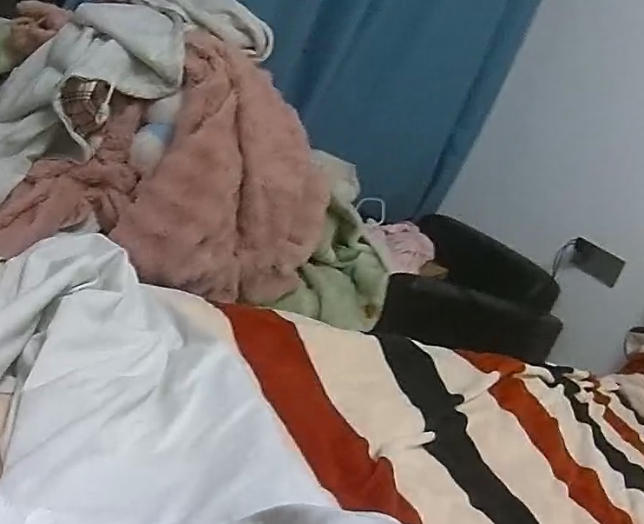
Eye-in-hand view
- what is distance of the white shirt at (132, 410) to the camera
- 41.0cm
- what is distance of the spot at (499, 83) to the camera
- 224.8cm
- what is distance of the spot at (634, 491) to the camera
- 79.0cm
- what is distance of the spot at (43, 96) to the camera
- 107.8cm
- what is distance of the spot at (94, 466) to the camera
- 35.0cm
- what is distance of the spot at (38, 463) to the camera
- 32.7cm
